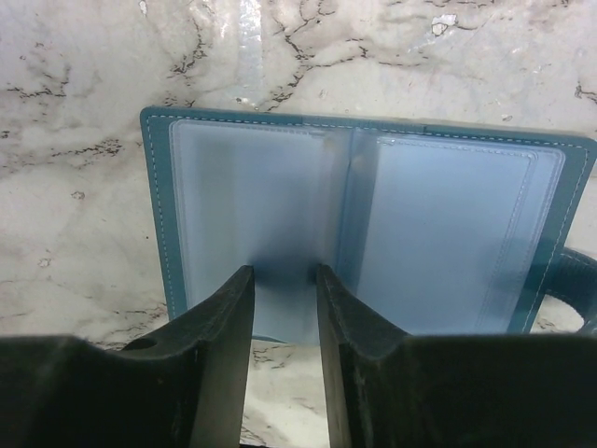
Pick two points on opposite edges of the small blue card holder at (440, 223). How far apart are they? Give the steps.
Real size ≈ 16.1 cm
Edges: (155, 220), (563, 244)
Size in pixels = √((563 - 155)² + (244 - 220)²) = 409 px
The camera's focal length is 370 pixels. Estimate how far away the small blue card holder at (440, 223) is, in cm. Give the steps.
Depth = focal length × real size / size in pixels = 370 × 16.1 / 409 = 14.6 cm
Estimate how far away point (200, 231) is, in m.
0.152
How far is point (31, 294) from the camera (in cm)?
18.1
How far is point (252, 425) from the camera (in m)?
0.204
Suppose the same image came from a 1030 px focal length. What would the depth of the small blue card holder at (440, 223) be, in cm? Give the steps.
Depth = focal length × real size / size in pixels = 1030 × 16.1 / 409 = 40.5 cm
